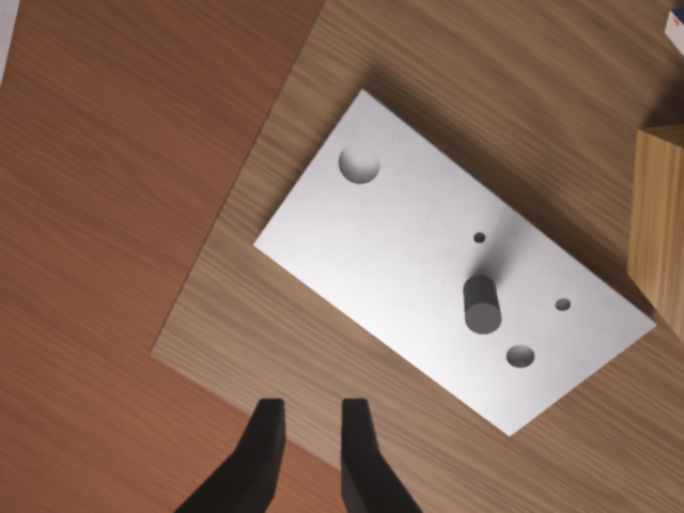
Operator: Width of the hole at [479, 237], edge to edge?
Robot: 0.006m.
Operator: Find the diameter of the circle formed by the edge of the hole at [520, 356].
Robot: 0.015m.
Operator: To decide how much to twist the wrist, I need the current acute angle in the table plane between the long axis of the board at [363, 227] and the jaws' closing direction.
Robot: 37 degrees.
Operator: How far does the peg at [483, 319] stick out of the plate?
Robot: 0.030m.
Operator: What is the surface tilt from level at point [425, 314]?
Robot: 0 degrees.
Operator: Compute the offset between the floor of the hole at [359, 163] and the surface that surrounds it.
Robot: 0.004m.
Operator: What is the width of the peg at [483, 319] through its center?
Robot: 0.016m.
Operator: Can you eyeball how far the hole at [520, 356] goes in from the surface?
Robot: 0.006m.
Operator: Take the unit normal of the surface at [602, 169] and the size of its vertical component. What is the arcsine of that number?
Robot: 90 degrees.
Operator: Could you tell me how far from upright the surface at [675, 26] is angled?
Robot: 0 degrees.
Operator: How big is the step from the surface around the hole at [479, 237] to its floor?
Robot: 0.007m.
